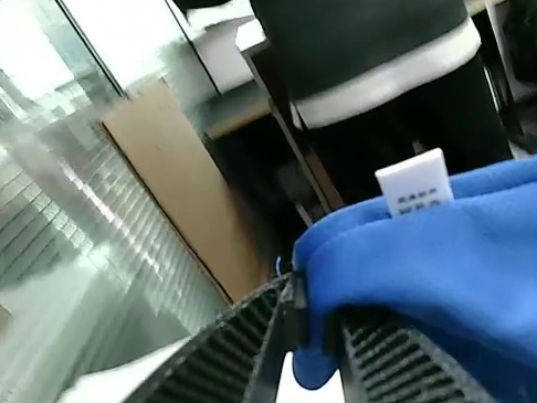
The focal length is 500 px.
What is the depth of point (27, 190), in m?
0.772
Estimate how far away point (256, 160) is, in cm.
180.4
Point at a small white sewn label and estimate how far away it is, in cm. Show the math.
Position in the image: (419, 186)
Opposite edges: (385, 196), (446, 173)
Span in the image = √((446 − 385)² + (196 − 173)²) = 65 px
Real span ≈ 1.5 cm
Distance = focal length × real span / span in the image = 500 × 1.5 / 65 = 11.5 cm
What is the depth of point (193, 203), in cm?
126.3
